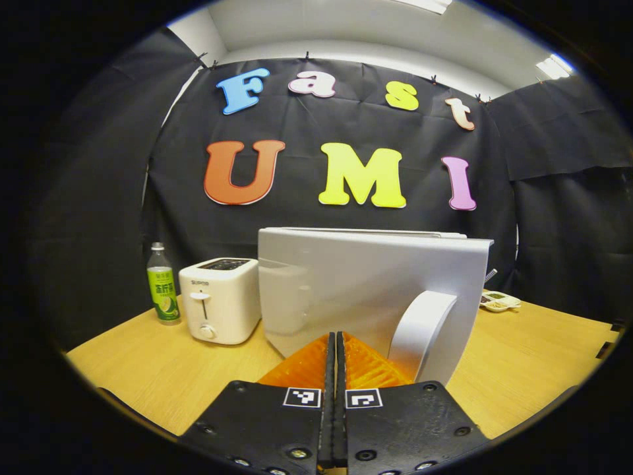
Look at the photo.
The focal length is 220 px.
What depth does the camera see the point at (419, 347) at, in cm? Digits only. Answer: 9.7
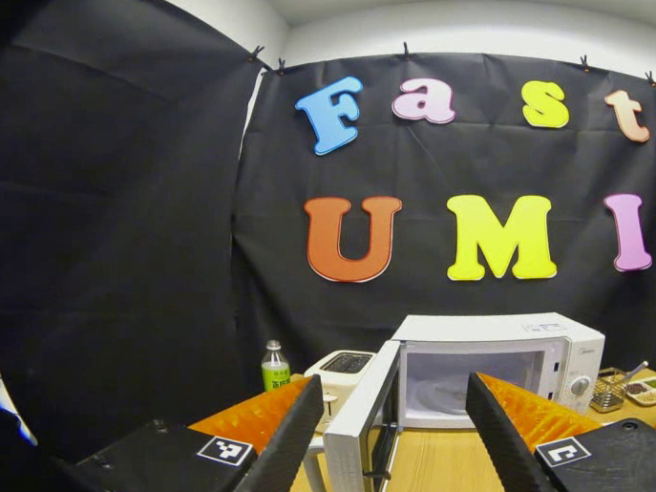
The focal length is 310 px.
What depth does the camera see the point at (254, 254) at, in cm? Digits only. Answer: 99.4
